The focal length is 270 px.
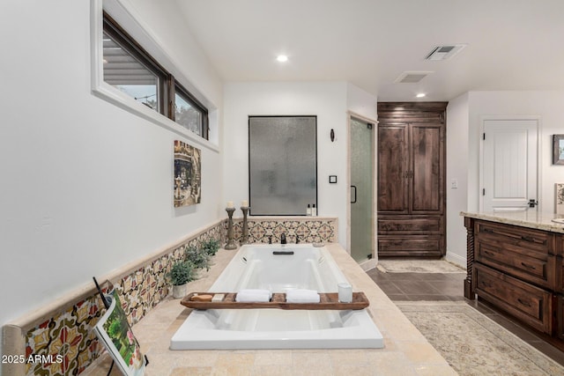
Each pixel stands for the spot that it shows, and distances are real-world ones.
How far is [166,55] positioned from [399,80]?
272 cm

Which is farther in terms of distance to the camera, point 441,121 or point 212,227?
point 441,121

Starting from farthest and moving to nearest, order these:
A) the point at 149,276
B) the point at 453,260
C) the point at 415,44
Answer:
the point at 453,260 > the point at 415,44 > the point at 149,276

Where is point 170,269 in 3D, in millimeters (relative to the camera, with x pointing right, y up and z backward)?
(-668, -486, -1609)

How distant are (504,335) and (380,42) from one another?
2.62 metres

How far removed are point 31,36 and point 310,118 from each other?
2.66m

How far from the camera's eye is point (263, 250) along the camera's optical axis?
8.91 feet

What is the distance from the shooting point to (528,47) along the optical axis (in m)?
2.47

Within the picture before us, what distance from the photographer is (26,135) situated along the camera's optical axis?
29.0 inches

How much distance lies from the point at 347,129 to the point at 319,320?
2.22m

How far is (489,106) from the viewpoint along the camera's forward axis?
3.81 metres

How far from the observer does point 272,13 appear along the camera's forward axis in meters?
1.94

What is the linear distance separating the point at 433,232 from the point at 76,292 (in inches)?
181

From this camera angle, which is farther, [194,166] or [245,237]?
[245,237]

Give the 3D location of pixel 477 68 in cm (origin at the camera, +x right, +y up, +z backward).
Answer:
(214, 131, -294)

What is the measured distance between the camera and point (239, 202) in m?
3.16

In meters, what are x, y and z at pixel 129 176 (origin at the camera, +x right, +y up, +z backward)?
(-0.70, 0.05, -1.23)

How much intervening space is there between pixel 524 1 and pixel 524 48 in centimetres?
92

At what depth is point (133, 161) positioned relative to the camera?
1.26 meters

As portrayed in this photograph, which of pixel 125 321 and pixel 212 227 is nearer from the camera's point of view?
pixel 125 321

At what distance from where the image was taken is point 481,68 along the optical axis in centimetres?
295

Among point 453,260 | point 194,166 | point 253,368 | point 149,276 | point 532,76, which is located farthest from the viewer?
point 453,260

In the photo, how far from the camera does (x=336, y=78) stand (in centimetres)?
313
